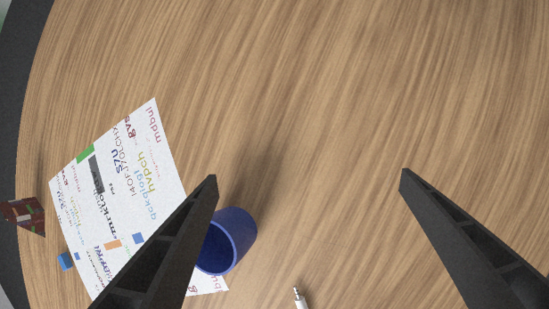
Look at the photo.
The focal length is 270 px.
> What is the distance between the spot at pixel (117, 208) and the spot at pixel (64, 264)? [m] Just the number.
0.203
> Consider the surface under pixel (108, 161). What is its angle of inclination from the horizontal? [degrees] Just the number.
0
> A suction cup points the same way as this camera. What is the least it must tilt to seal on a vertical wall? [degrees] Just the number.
73
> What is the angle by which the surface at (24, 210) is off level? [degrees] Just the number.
89
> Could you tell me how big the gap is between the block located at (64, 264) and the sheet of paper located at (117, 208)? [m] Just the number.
0.011
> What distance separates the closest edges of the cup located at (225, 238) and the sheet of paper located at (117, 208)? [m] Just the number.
0.017
